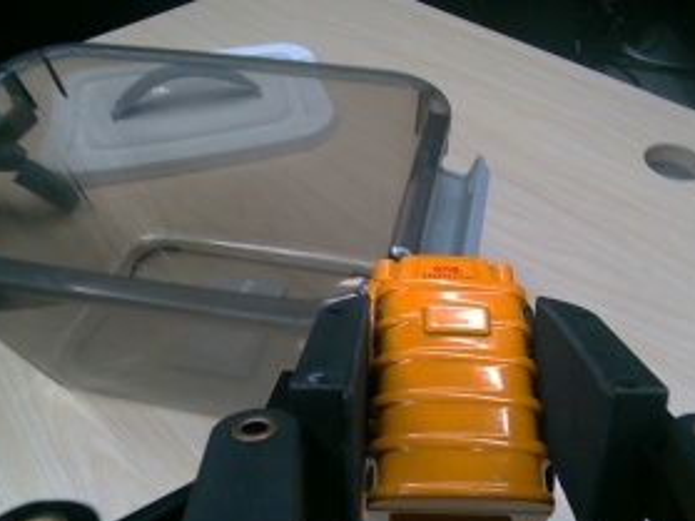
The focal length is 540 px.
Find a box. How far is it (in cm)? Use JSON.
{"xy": [148, 198], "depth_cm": 35.8}
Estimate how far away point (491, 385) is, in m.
0.093
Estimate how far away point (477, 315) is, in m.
0.102
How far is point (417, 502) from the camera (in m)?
0.083
